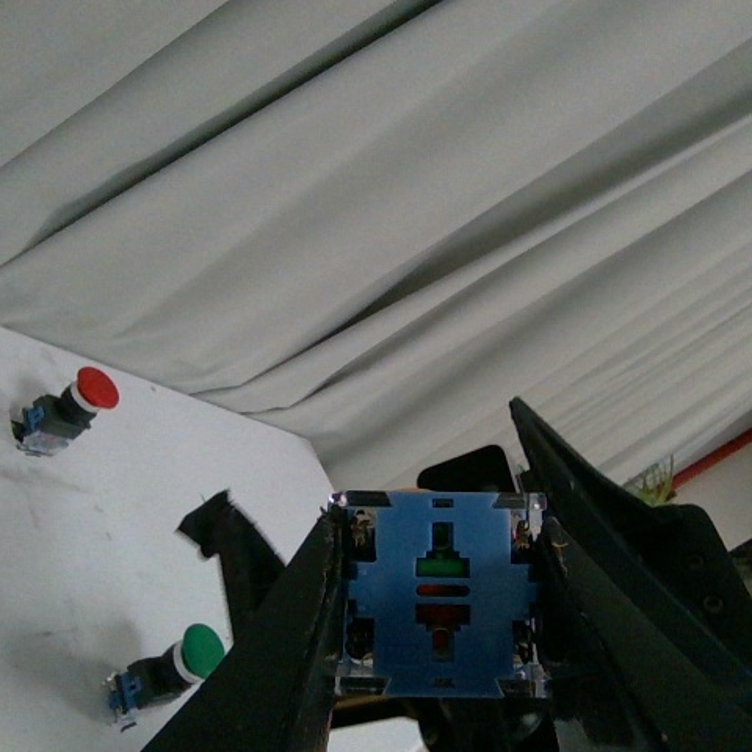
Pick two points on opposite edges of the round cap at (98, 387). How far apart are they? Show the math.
True size: about 2.9 cm
Edge pixels: (77, 387), (116, 387)
Apparent size = 116 - 77 = 39 px
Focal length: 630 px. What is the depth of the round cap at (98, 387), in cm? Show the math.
Distance from the camera = focal length * true size / apparent size = 630 * 2.9 / 39 = 46.8 cm
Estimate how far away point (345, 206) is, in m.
0.581
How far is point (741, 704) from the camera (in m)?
0.152
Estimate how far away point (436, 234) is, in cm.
65.5
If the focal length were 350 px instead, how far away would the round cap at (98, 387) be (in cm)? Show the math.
Distance from the camera = focal length * true size / apparent size = 350 * 2.9 / 39 = 26.0 cm
